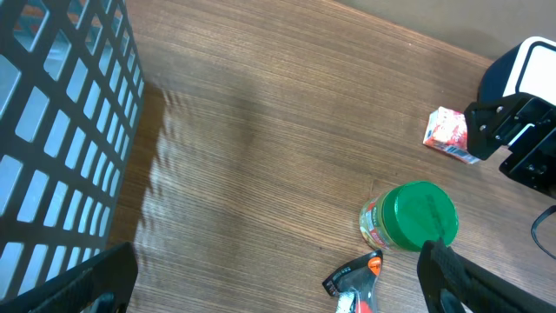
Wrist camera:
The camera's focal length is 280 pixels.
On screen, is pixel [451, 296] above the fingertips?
no
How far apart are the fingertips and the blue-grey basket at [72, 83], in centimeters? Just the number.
16.5
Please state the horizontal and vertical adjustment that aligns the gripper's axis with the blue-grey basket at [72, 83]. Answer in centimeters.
12.5 left and 3.8 up
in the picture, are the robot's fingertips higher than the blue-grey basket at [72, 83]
no
